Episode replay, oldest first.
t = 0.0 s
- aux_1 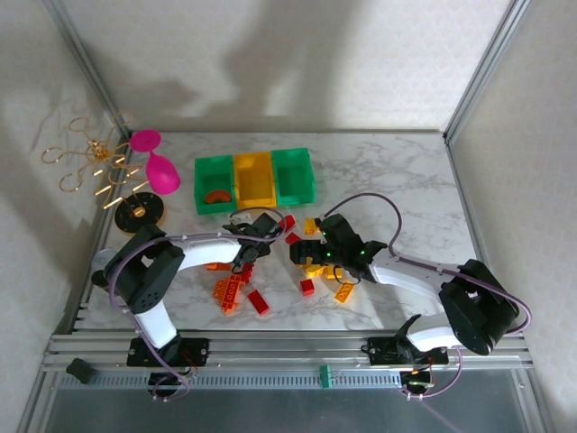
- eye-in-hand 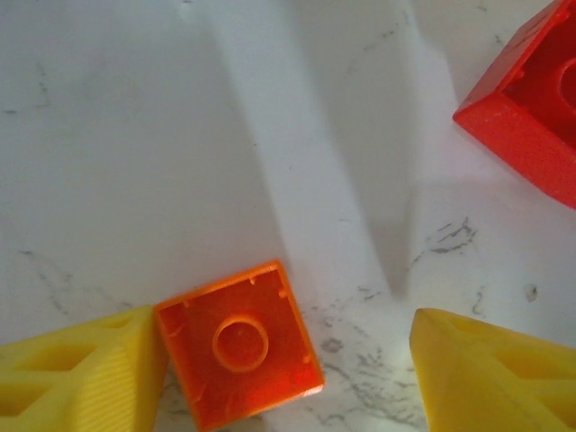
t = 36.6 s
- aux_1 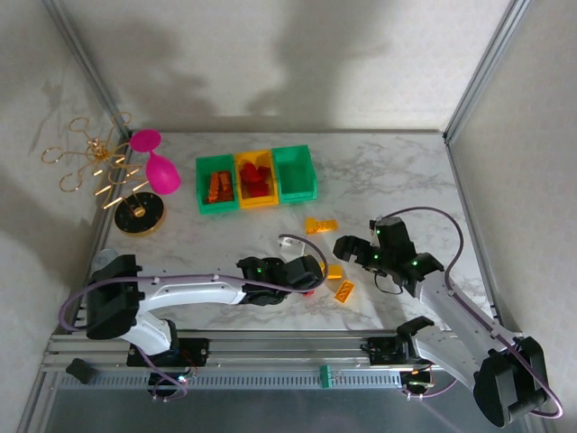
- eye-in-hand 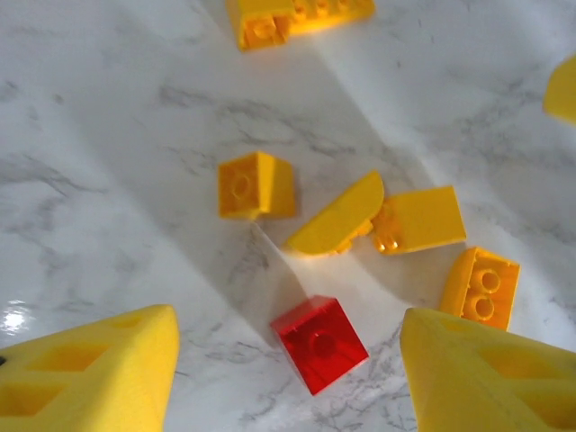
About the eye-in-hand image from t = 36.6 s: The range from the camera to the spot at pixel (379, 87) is 23.8 cm.
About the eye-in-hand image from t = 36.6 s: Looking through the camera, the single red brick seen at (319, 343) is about 16.1 cm away.
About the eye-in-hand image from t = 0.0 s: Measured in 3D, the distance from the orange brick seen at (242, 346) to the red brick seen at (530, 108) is 8.5 cm.
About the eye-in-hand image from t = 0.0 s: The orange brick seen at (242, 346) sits 8.5 cm from the camera.
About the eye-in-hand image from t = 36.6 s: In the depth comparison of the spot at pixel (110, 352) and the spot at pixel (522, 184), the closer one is the spot at pixel (110, 352).
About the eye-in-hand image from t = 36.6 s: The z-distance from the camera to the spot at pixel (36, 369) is 6.3 cm.
